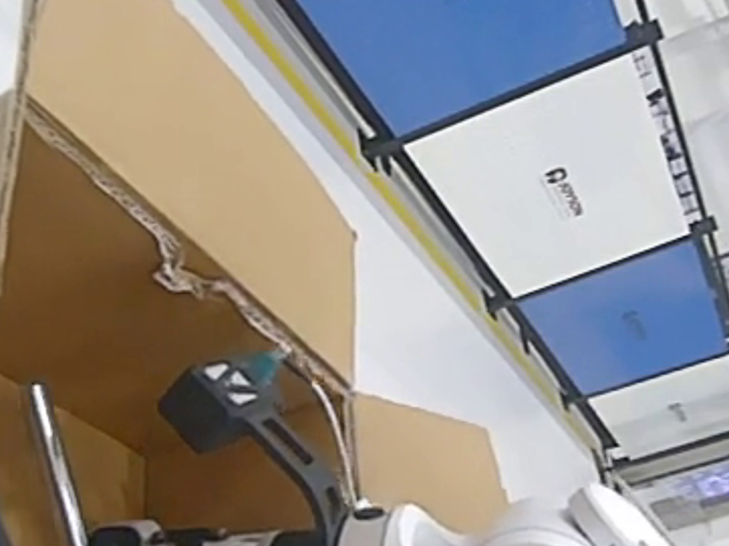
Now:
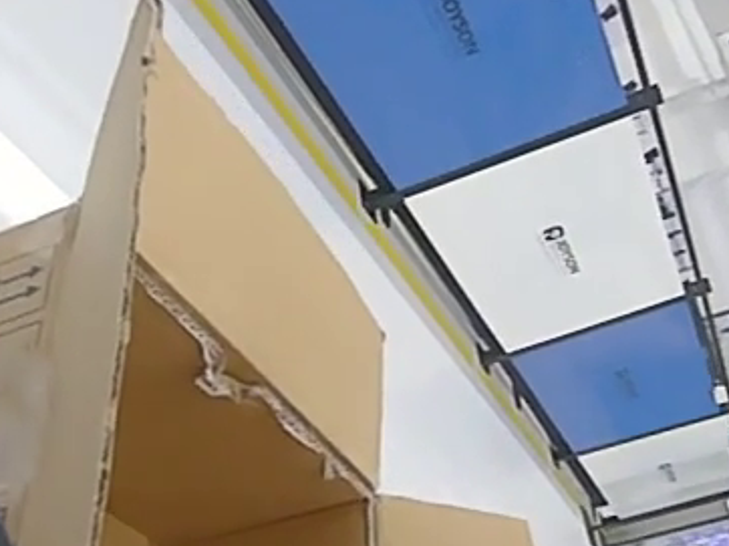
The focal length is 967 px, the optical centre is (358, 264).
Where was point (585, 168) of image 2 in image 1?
[586, 108]
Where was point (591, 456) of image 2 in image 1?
[600, 398]
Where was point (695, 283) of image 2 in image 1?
[702, 222]
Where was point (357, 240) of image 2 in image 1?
[358, 189]
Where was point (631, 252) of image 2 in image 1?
[635, 193]
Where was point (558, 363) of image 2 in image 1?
[565, 307]
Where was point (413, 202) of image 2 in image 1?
[413, 148]
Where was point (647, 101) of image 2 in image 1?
[647, 37]
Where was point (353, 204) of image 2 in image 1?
[353, 154]
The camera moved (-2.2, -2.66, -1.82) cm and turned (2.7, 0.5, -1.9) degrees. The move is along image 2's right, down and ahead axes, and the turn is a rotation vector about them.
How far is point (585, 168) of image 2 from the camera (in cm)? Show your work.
Same point in image 1: (586, 108)
Lens distortion: small
Without the rotation = (586, 108) rotated by (-2.7, -0.5, 1.9) degrees = (580, 162)
Disparity in y = 162 - 168 = -6 px, too small to triangulate
Estimated depth: about 371.5 cm
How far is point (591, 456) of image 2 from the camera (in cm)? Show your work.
Same point in image 1: (600, 398)
Lens distortion: small
Without the rotation = (600, 398) rotated by (-2.7, -0.5, 1.9) degrees = (588, 452)
Disparity in y = 452 - 456 = -4 px, too small to triangulate
Estimated depth: about 540.4 cm
